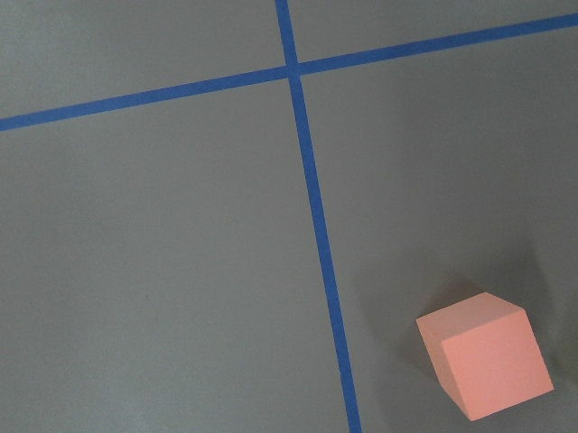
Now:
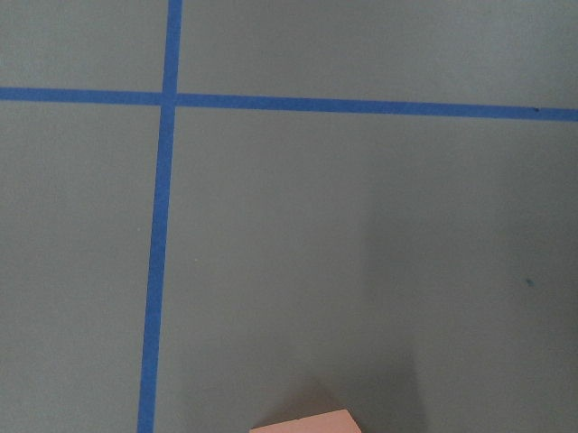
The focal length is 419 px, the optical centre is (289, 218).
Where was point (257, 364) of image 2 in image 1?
[412, 272]
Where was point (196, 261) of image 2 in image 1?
[347, 202]
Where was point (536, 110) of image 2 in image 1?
out of view
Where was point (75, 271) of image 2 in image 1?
[256, 229]
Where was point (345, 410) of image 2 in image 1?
[485, 293]
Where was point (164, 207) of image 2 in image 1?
[312, 164]
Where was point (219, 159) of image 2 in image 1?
[347, 113]
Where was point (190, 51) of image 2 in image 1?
[300, 22]
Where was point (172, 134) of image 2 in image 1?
[303, 101]
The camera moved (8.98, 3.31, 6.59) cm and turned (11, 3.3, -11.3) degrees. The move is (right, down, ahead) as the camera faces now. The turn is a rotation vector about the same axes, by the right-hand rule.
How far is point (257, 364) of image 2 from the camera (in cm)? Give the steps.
In image 1: (412, 272)
Lens distortion: small
Corrected for the turn = (412, 272) rotated by (-11, -3.3, 11.3) degrees = (370, 377)
Disparity in x = 370 - 257 = 113 px
Pixels from centre = 370 - 289 = 81 px
Depth = (focal length * move right - pixels from centre * move ahead) / disparity = (419 * 8.98 - 81 * 6.59) / 113 = (3762.62 - 533.79) / 113 = 3228.83 / 113 = 28.6 cm
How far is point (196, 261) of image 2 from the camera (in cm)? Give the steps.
In image 1: (347, 202)
Lens distortion: small
Corrected for the turn = (347, 202) rotated by (-11, -3.3, 11.3) degrees = (317, 292)
Disparity in x = 317 - 196 = 121 px
Pixels from centre = 317 - 289 = 28 px
Depth = (focal length * move right - pixels from centre * move ahead) / disparity = (419 * 8.98 - 28 * 6.59) / 121 = (3762.62 - 184.52) / 121 = 3578.1 / 121 = 29.6 cm
